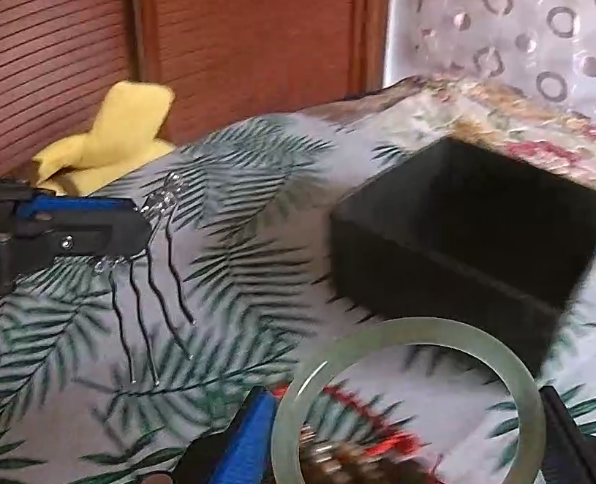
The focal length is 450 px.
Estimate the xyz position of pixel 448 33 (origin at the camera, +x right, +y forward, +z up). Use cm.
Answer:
(69.3, 199.1, 105.7)

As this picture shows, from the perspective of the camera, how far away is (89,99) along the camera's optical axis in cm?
83.1

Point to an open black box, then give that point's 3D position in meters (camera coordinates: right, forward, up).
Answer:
[464, 243], at (0.110, 0.285, 0.000)

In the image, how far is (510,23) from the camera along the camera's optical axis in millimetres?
1747

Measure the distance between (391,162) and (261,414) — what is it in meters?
0.314

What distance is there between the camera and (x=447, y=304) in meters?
0.196

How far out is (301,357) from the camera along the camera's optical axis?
224 millimetres

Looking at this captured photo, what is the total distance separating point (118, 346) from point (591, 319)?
27.6cm

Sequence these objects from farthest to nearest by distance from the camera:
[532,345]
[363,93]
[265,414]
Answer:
[363,93]
[532,345]
[265,414]

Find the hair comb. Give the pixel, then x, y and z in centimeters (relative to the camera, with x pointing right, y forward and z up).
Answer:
(154, 286), at (-9.3, 28.0, -2.6)

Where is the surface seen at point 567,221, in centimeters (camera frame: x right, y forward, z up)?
(16.6, 24.5, 1.5)

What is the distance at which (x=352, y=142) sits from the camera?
42.5 cm

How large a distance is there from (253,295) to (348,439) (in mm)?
108

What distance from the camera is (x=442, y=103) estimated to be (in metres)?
1.210

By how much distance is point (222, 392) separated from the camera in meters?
0.211

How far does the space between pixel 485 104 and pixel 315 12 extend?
22.67 inches

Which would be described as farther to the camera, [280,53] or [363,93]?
[363,93]

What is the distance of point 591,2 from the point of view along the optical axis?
142.2 cm

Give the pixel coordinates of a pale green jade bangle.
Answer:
(412, 326)

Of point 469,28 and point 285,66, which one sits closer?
point 285,66
